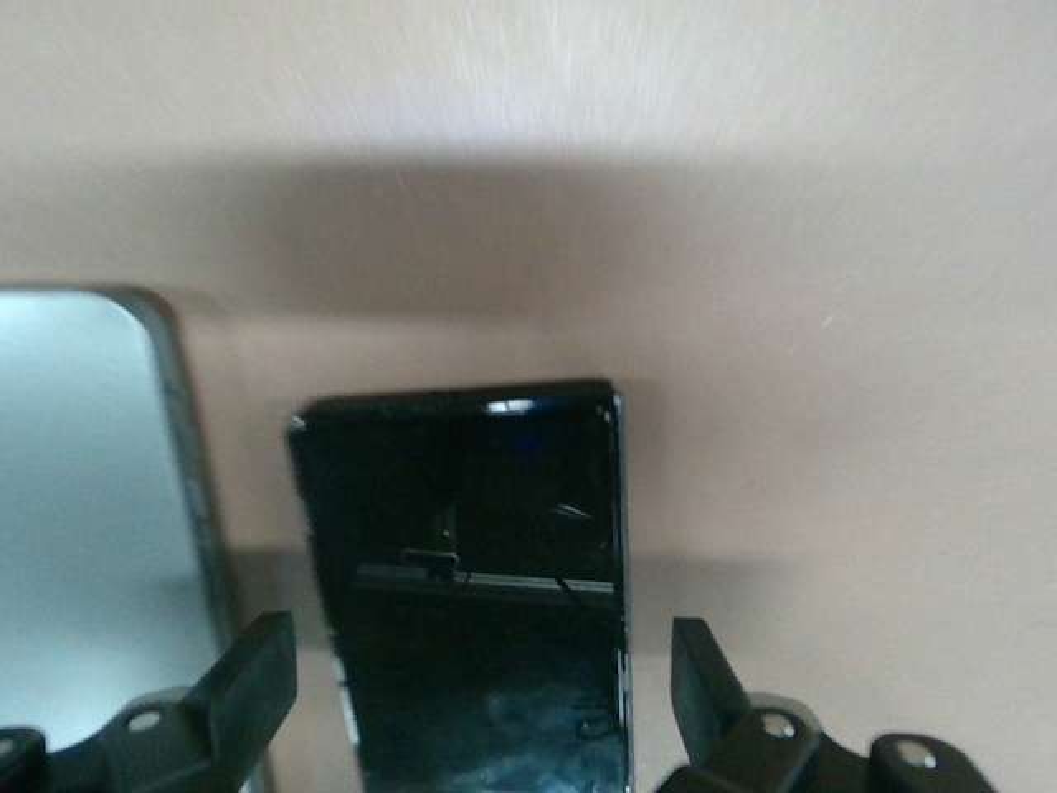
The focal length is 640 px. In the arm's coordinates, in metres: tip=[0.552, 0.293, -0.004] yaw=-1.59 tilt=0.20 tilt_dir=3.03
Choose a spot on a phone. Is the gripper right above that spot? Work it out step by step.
Phone: at (473, 577)
Spot straight below the gripper: (490, 631)
Error right in the image ≈ -0.001 m
Error up in the image ≈ 0.026 m
Image right, in the arm's axes = (cos(yaw), sin(yaw)) = (cos(-1.59), sin(-1.59)) = (-0.019, -1.000)
Image up, in the arm's axes = (-sin(yaw), cos(yaw)) = (1.000, -0.019)
Move = error right × image right + error up × image up = -0.001 × (-0.019, -1.000) + 0.026 × (1.000, -0.019) = (0.026, 0.001) m
New position = tip + move = (0.552, 0.293) + (0.026, 0.001) = (0.578, 0.294) m
Length of the move = √(0.026² + 0.001²) = 0.026 m
Lined up (within 0.02 m)? 0.026 ≥ 0.02, so no
